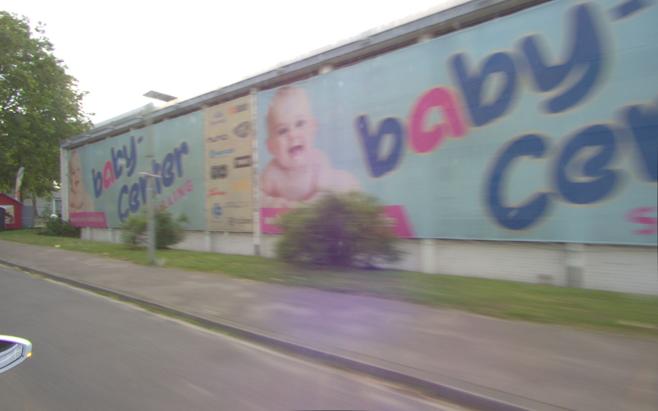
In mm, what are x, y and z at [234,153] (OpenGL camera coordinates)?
(-4444, 2603, -15783)

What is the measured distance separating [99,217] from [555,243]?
27.6m

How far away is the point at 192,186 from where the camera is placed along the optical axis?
1780 centimetres

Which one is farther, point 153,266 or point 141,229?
point 141,229

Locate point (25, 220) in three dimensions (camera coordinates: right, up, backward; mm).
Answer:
(-27476, -784, -30438)

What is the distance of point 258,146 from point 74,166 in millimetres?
21359

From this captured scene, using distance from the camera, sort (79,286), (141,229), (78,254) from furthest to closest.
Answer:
1. (141,229)
2. (78,254)
3. (79,286)

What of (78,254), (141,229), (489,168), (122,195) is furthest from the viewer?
(122,195)

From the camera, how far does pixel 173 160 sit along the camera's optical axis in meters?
18.8

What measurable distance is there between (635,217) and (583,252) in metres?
1.31

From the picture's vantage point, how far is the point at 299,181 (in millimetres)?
13552

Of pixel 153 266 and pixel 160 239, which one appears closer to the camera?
pixel 153 266

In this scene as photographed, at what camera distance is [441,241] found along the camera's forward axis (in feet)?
34.8

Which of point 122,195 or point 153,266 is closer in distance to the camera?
point 153,266

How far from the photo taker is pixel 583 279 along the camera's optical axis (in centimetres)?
854

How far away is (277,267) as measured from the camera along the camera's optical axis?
8294 mm

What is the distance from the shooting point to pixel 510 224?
916 centimetres

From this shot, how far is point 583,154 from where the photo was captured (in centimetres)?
822

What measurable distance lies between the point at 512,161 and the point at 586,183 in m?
1.72

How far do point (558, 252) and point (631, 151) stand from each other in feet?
9.08

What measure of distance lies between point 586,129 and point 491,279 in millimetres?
4391

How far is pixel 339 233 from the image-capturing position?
8265 mm

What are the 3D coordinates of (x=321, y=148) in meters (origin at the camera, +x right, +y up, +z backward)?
(-0.30, 2.33, -12.87)
